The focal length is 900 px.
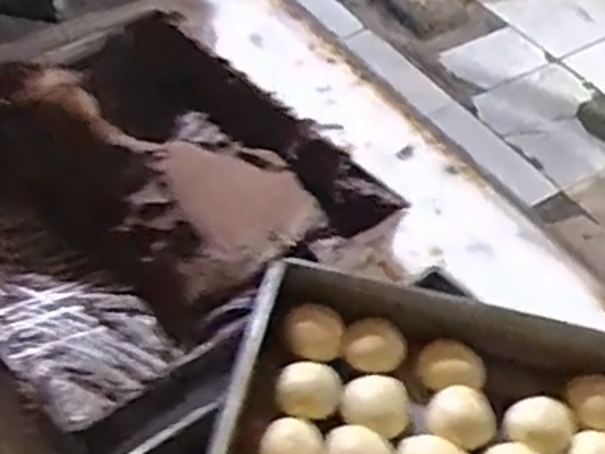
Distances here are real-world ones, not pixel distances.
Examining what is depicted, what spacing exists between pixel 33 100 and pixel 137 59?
12.7 centimetres

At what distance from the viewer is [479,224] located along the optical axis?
3.250 ft

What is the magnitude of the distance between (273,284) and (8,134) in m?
0.358

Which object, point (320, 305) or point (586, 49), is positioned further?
point (586, 49)

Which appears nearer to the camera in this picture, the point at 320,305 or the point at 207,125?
the point at 320,305

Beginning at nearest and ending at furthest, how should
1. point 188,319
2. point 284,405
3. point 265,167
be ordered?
point 284,405, point 188,319, point 265,167

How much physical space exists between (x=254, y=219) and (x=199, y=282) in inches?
3.90

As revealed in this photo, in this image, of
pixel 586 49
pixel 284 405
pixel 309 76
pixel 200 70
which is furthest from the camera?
pixel 586 49

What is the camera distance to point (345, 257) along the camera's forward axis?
0.857 meters

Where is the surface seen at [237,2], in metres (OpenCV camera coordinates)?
(-0.089, -0.304, 1.218)

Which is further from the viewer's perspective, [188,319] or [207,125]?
[207,125]

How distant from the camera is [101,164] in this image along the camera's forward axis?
34.16 inches

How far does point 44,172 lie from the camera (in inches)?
34.91

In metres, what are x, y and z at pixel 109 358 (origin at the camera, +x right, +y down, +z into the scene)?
(-0.175, 0.120, 0.807)

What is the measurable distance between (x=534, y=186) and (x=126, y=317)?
6.447 feet

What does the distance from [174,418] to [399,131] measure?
49.0 cm

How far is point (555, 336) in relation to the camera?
729mm

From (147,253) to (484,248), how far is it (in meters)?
0.366

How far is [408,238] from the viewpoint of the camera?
1.019 meters

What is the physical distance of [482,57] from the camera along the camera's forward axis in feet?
8.987

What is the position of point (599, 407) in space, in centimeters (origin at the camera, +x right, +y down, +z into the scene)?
(23.8, 14.5, 74.4)

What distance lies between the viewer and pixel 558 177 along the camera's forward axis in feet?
8.551

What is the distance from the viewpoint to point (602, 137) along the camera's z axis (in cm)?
255.9
